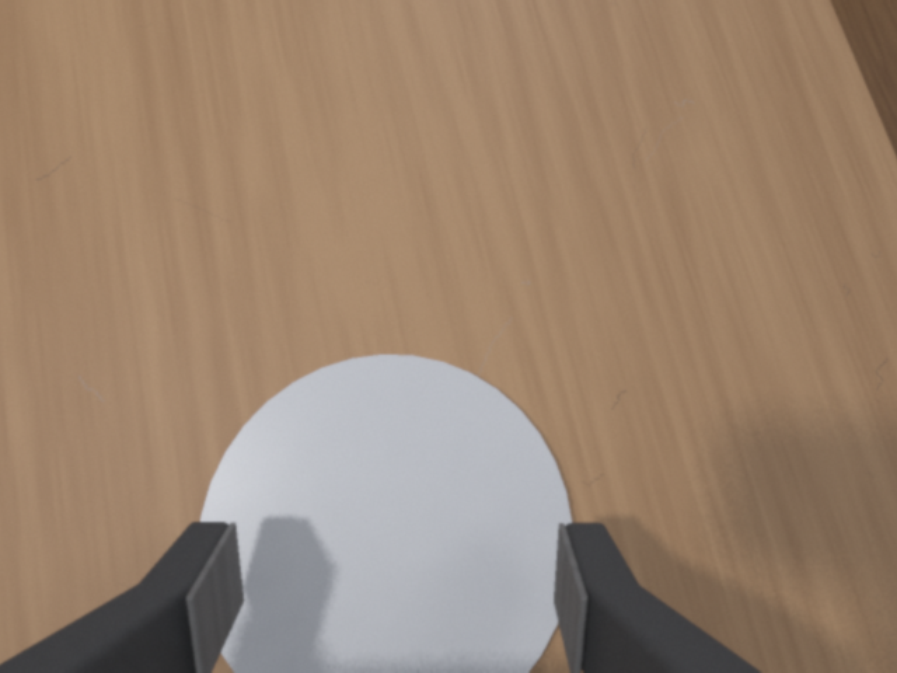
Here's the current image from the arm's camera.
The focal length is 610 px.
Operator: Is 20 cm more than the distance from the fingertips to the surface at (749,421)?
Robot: Yes.
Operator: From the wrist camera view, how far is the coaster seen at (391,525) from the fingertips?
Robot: Around 2.2 cm.
